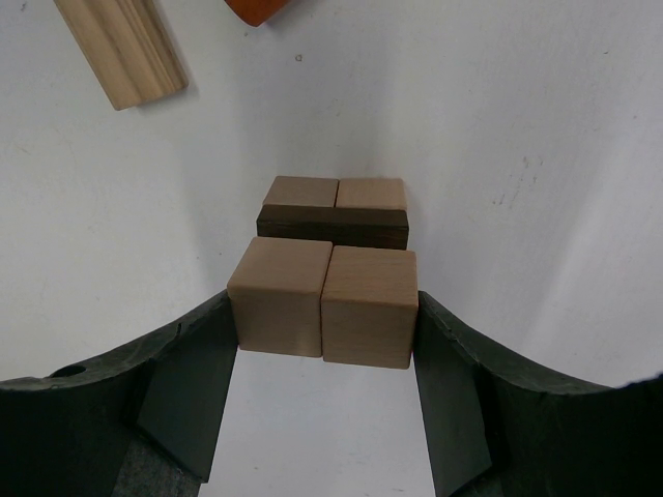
How far is the dark brown wooden bar at <332, 227> to the spot at <541, 247>, in cm? Answer in JSON. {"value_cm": 11.8}
Which one is farther, camera-wise: the spot at <541, 247> or the spot at <595, 117>? Answer in JSON. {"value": "spot at <541, 247>"}
State how much farther from the camera the dark brown wooden bar at <332, 227> is than the spot at <123, 357>. Measure in cm. Answer in JSON. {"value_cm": 7.6}
For this image, determine the depth of the spot at <629, 245>. Measure in cm. Answer in JSON. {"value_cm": 20.5}
need distance the spot at <629, 245> to the spot at <347, 296>
Measure in cm. Answer in JSON. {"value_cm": 16.7}
Work out whether the spot at <534, 84> or the spot at <347, 296> is the more distant one. Answer in JSON. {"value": "spot at <534, 84>"}
Depth of the spot at <559, 19> from the viewer, in cm? Answer in JSON. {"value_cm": 15.4}
